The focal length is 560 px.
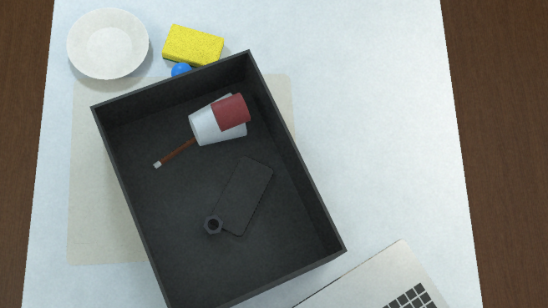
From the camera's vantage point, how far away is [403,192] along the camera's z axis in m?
1.101

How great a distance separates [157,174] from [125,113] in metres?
0.127

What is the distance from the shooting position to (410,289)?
1032 millimetres

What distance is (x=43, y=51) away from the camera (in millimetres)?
2087

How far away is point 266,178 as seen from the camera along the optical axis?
1069 millimetres

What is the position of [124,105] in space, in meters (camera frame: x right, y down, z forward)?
(-0.268, -0.087, 1.003)

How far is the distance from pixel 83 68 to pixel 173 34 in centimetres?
18.8

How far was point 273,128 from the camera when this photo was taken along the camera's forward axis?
3.476 ft

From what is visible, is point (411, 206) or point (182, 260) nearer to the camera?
point (182, 260)

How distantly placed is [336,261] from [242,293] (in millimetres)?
182

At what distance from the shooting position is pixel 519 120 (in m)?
2.203

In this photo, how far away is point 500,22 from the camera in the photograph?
2.333 m

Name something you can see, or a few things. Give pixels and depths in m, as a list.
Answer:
- plate (107, 43): 1.128 m
- nut (213, 230): 1.013 m
- cylinder (230, 112): 0.967 m
- sponge (191, 47): 1.121 m

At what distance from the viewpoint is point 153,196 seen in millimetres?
1044

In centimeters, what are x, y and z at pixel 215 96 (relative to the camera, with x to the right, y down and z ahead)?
(-11.7, -11.4, 111.7)

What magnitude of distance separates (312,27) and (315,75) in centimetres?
11.1
